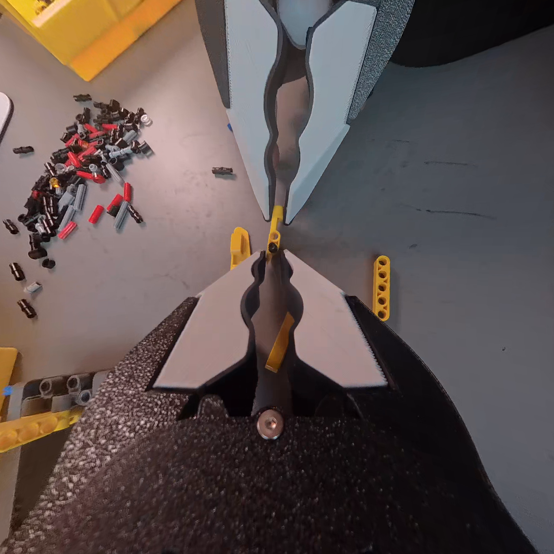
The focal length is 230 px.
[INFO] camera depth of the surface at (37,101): 23.9 cm
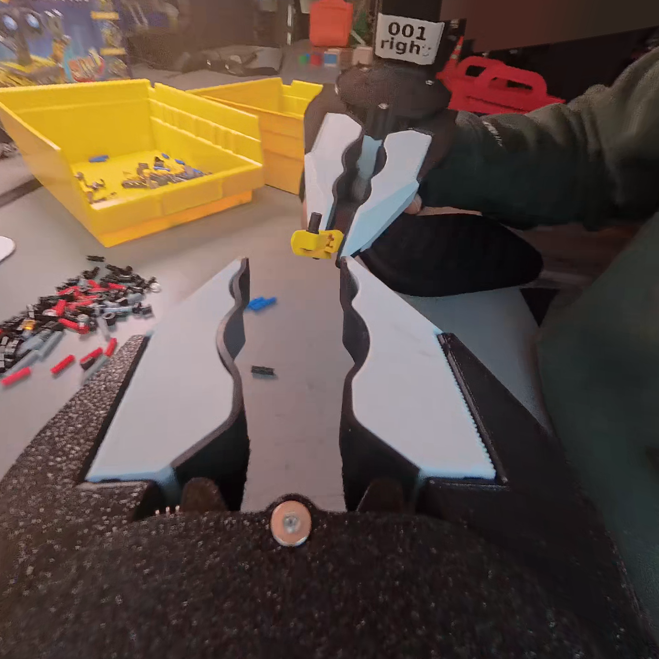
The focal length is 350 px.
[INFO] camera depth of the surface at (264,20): 372.1 cm
